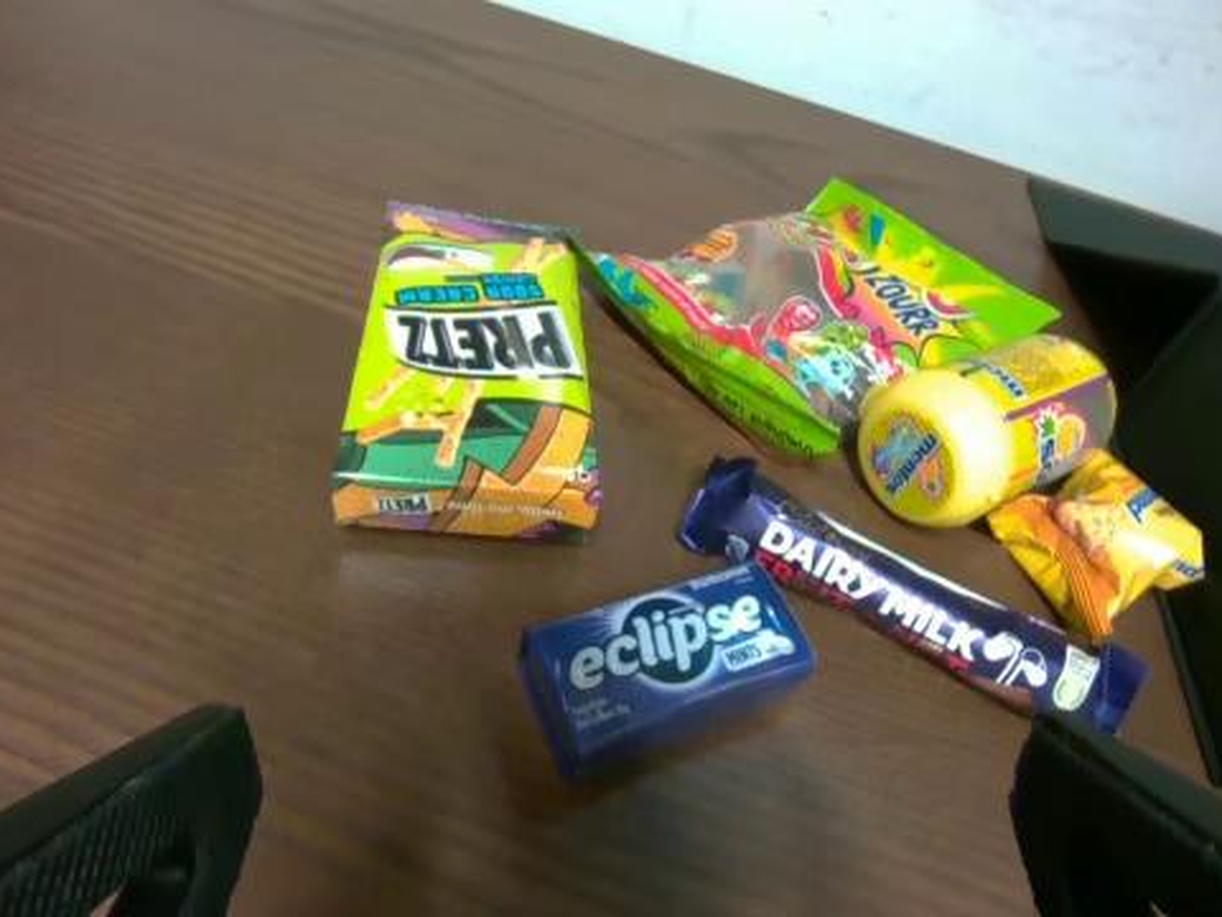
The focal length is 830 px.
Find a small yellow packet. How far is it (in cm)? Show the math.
Pixel: (1101, 543)
Opposite edges: (1042, 589), (1157, 496)
Span in pixels = √((1157 − 1042)² + (589 − 496)²) = 148 px
Physical span ≈ 5.1 cm
Distance = focal length × physical span ÷ span in pixels = 830 × 5.1 ÷ 148 = 28.6 cm
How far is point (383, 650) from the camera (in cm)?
23.4
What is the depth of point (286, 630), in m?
0.231
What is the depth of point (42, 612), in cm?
22.0
